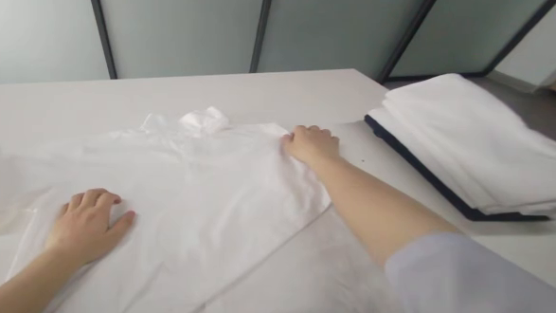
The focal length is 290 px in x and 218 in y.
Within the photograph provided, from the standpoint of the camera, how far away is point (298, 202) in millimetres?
506

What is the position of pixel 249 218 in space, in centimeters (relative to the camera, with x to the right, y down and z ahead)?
(-4.3, 11.8, 45.4)

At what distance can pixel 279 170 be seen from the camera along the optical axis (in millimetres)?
558

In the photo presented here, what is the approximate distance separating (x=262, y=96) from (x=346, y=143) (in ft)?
0.884

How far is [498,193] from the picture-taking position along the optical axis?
52.6 centimetres

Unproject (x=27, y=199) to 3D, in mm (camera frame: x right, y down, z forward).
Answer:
(-383, 98, 378)

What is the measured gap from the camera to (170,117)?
62.9cm

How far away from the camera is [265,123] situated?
0.683 metres

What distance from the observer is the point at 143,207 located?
42.3 centimetres

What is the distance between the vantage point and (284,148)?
1.993 ft

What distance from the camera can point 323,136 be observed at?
61.1cm

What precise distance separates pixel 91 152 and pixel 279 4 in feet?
5.836

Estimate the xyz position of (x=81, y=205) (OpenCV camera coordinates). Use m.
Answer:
(-0.271, 0.098, 0.366)

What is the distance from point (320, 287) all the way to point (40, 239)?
36.9cm

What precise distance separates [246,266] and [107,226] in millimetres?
193

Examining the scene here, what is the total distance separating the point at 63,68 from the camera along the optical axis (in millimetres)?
1534
